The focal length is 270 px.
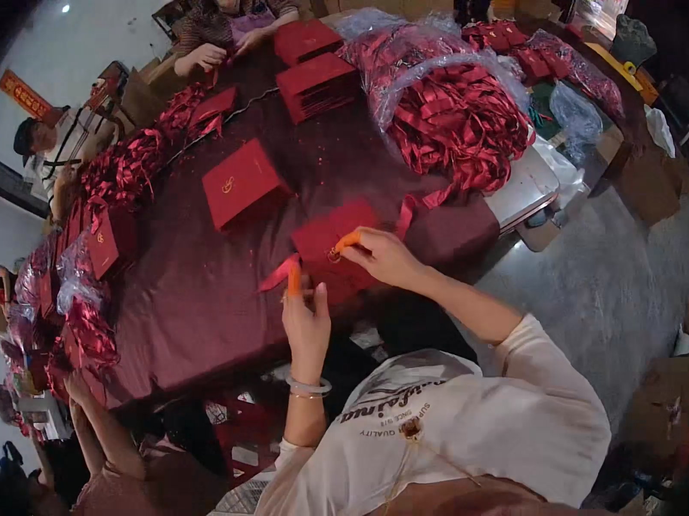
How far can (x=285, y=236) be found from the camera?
45.1 centimetres

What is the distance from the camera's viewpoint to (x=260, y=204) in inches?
18.97

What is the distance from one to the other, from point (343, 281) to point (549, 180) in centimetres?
46.4

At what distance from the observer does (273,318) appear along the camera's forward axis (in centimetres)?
42.0

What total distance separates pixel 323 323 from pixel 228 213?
264 mm

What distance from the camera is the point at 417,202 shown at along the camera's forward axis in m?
0.434

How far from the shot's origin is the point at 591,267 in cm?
101.5

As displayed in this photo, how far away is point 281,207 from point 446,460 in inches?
18.00

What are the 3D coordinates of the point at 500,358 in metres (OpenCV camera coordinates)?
(0.238, 0.153, 0.330)

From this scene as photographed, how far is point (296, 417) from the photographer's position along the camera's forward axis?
0.334m

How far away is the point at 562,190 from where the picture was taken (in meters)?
0.589

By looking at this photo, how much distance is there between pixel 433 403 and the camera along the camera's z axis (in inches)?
9.96

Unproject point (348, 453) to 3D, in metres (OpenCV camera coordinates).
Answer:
(0.003, 0.209, 0.225)

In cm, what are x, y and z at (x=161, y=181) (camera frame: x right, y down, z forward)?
(-49.2, -20.9, 56.3)

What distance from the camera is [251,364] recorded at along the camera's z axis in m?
1.326
